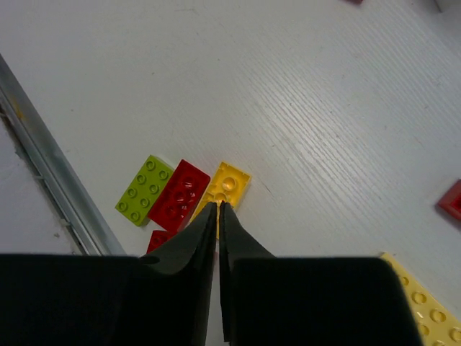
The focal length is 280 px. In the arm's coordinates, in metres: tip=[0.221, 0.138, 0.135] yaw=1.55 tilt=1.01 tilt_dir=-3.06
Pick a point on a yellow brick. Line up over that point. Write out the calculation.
Yellow brick: at (439, 327)
Spot straight below the gripper: (244, 209)
Gap right in the image: about 0.151 m
Gap up in the image: about -0.088 m
Image right, in the arm's axes = (cos(yaw), sin(yaw)) = (cos(1.55), sin(1.55)) = (0.021, 1.000)
Image up, in the arm's axes = (-sin(yaw), cos(yaw)) = (-1.000, 0.021)
Move = gap right * image right + gap up * image up = 0.151 * (0.021, 1.000) + (-0.088) * (-1.000, 0.021) = (0.091, 0.149) m
Goal = tip + move = (0.221, 0.138) + (0.091, 0.149) = (0.312, 0.287) m
Distance to move = sqrt(0.091^2 + 0.149^2) = 0.175 m
Lined up already (within 0.02 m)? 0.175 >= 0.02, so no
